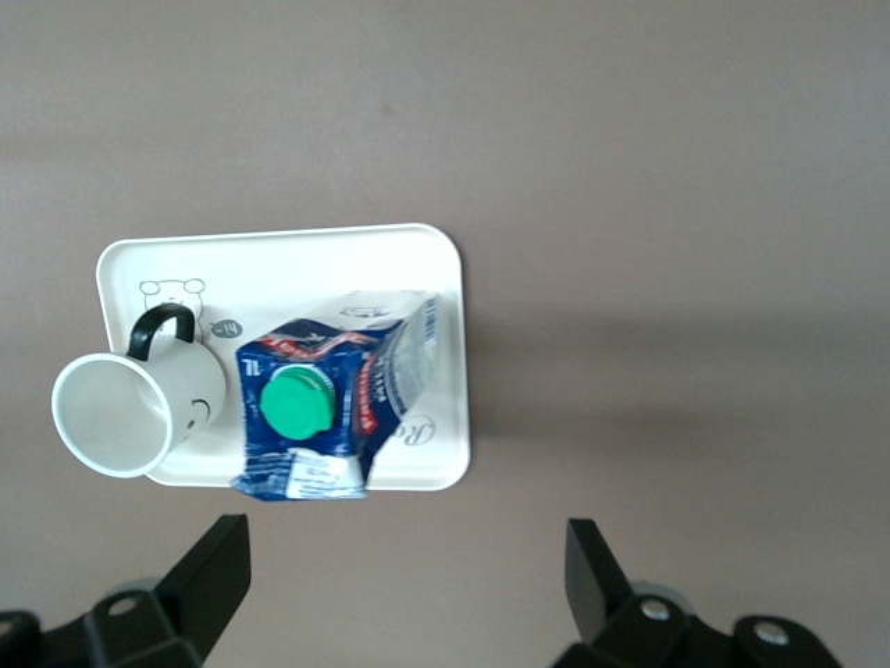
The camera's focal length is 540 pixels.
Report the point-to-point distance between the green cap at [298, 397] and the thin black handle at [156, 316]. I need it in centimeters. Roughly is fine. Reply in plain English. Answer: I'd say 21 cm.
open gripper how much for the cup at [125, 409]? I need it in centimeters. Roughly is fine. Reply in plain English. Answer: About 8 cm across.
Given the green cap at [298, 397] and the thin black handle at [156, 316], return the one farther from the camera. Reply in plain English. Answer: The thin black handle, it's more distant.
